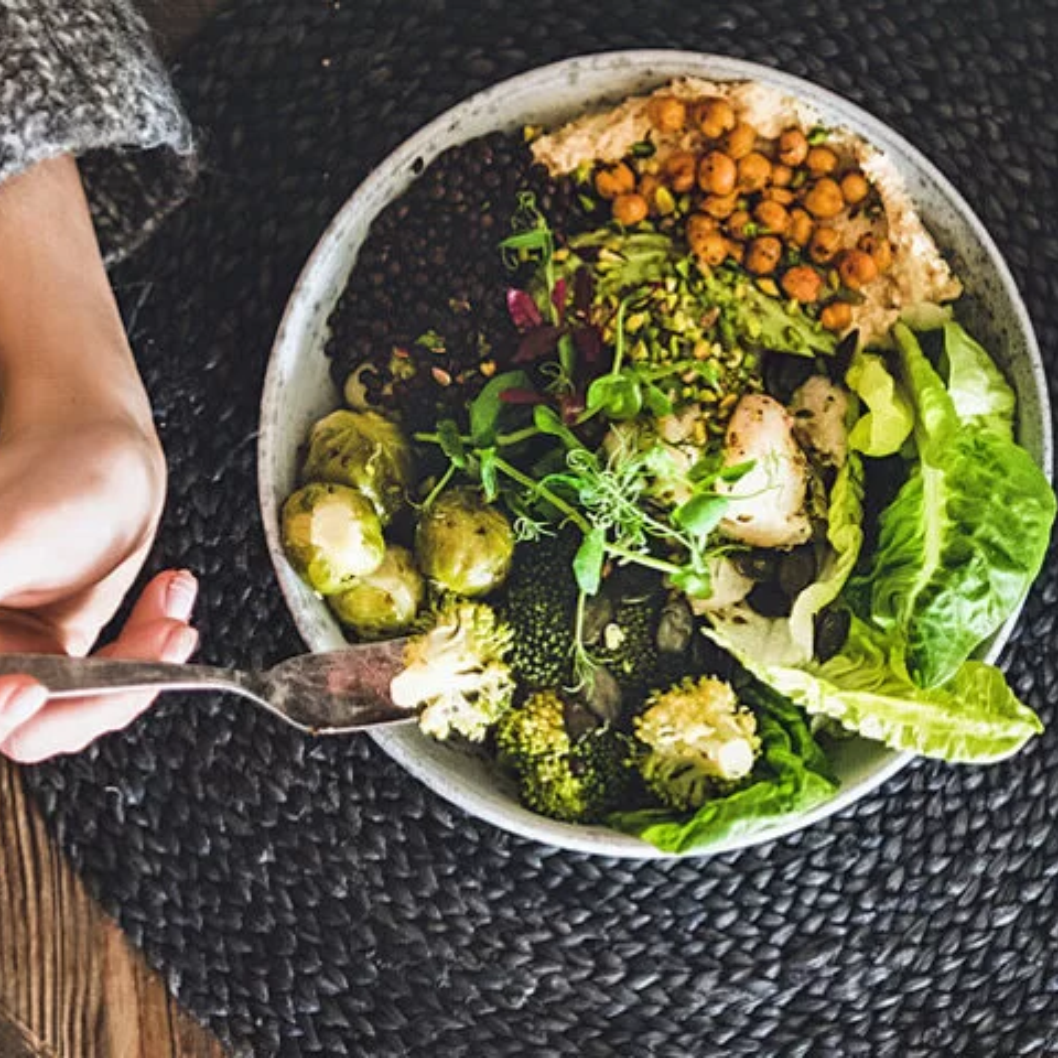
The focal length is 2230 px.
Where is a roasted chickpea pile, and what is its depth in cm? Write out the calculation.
Location: (752, 201)
Opposite edges: (591, 166), (887, 265)
Apparent size = sqrt((887 - 591)^2 + (265 - 166)^2) = 312 px
Actual size: about 8.8 cm
Depth = focal length * actual size / apparent size = 2230 * 8.8 / 312 = 62.9 cm
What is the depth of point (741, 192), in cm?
63.0
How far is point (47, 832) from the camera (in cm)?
69.4
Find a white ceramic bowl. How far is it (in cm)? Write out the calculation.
Location: (554, 109)
Opposite edges: (318, 649), (878, 122)
Apparent size = sqrt((878 - 318)^2 + (649 - 122)^2) = 769 px
Actual size: about 21.6 cm
Depth = focal length * actual size / apparent size = 2230 * 21.6 / 769 = 62.6 cm
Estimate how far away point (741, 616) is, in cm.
64.3
